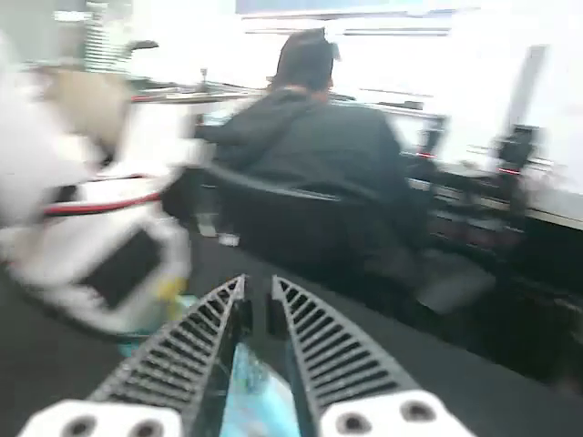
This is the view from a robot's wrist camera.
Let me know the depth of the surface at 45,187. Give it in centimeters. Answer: 12.8 cm
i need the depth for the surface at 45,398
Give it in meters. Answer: 0.333 m
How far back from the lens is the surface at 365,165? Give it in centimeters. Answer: 68.5 cm
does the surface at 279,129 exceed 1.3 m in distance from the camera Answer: no
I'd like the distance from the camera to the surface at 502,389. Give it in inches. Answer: 15.9 in
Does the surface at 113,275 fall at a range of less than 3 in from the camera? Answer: no
